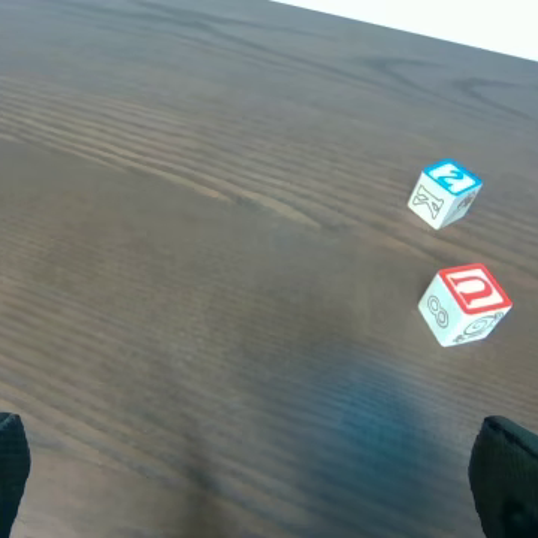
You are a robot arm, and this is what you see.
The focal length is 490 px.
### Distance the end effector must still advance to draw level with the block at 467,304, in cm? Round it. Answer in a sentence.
Along the gripper's pointing direction, the block at 467,304 lies ahead of the fingertips by 14 centimeters.

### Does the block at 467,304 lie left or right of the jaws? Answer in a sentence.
With the gripper as reference, the block at 467,304 sits to the right.

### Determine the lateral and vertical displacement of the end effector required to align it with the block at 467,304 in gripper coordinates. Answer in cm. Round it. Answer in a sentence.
To line the gripper up with the block at 467,304 in its own frame, it should move 11 centimeters right and 5 centimeters down.

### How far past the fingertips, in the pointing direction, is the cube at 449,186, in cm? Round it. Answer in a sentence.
In the pointing direction, the distance still to close between the jaws and the cube at 449,186 is 23 centimeters.

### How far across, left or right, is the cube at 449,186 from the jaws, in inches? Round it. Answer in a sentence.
The arm's lateral step to align the jaws with the cube at 449,186 is 5 inches right.

